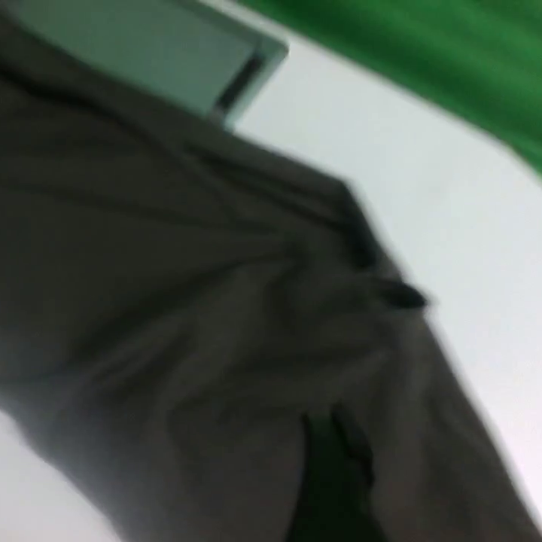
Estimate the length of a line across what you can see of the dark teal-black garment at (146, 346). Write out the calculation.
True size: about 25.5 cm
Edge pixels: (33, 447), (335, 179)
Size in the image = sqrt((335 - 33)^2 + (447 - 179)^2) = 404 px
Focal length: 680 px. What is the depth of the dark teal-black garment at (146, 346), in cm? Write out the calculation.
Distance = focal length * true size / size in the image = 680 * 25.5 / 404 = 42.9 cm
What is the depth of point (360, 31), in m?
0.471
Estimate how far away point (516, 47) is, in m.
0.411
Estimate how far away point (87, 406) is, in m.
0.377
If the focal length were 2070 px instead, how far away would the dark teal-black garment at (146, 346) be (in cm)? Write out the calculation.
Distance = focal length * true size / size in the image = 2070 * 25.5 / 404 = 130.7 cm
